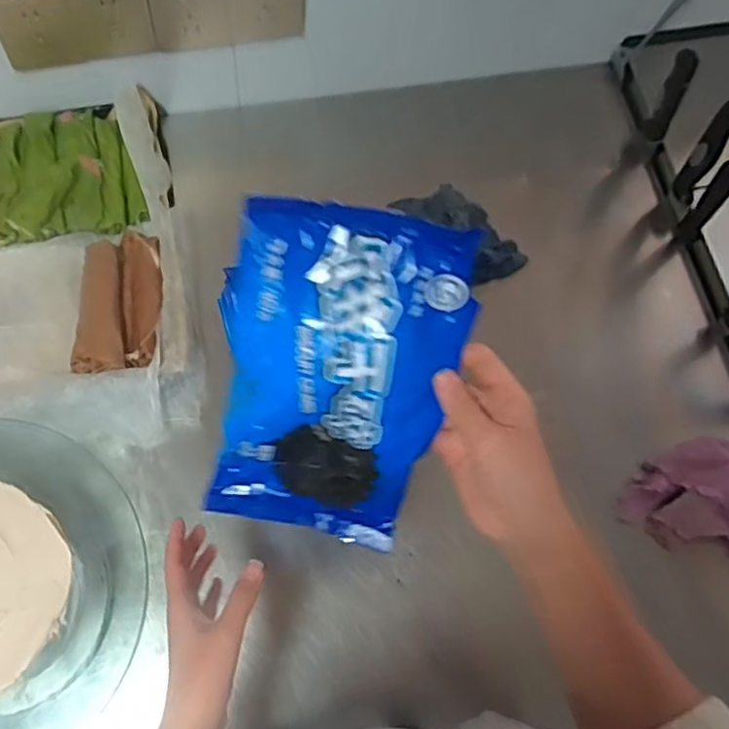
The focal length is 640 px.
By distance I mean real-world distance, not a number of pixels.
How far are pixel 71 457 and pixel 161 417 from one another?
0.11 meters

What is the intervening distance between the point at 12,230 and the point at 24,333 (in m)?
0.12

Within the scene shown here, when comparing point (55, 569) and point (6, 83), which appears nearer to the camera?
point (55, 569)

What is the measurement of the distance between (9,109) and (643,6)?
818 mm

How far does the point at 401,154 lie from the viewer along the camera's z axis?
1123 mm

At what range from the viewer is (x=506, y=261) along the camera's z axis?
81.2 cm

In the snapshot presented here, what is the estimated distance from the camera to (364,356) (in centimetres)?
39.0

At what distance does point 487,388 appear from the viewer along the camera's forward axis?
42.5 cm

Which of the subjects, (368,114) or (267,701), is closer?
(267,701)

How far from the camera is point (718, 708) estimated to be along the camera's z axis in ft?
1.31

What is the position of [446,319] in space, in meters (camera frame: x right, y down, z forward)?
(0.043, -0.024, 0.392)

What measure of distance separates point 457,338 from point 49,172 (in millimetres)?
565

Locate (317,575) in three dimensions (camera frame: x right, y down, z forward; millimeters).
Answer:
(-50, 212, 628)

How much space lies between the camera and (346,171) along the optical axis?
3.713 feet

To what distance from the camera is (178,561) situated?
0.44 metres

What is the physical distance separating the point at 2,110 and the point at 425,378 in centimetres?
69.9

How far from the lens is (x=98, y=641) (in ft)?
1.85

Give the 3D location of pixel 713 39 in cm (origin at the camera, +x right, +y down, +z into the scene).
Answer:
(45.1, -42.7, 99.8)

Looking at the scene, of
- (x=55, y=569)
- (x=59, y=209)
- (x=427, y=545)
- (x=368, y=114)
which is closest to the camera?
(x=55, y=569)

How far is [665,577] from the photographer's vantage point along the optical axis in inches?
58.05

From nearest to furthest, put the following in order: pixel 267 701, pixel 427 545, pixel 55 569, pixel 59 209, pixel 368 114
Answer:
pixel 55 569 → pixel 267 701 → pixel 427 545 → pixel 59 209 → pixel 368 114

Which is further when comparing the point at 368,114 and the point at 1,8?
the point at 368,114

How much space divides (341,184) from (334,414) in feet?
2.62
